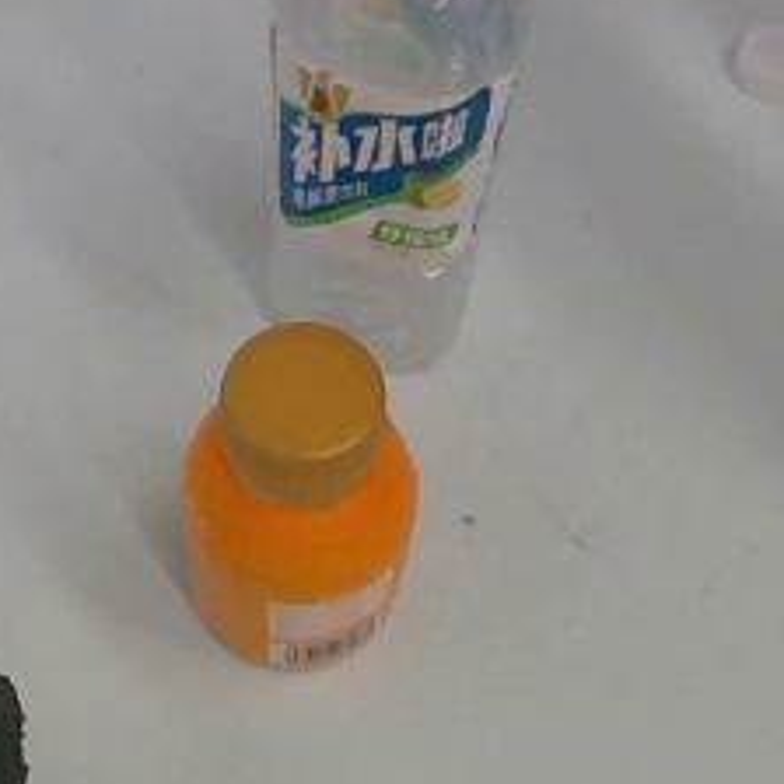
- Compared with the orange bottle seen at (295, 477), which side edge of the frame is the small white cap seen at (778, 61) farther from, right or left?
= left
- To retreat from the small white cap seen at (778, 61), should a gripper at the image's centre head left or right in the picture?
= left
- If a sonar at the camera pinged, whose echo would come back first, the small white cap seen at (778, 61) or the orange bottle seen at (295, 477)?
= the orange bottle
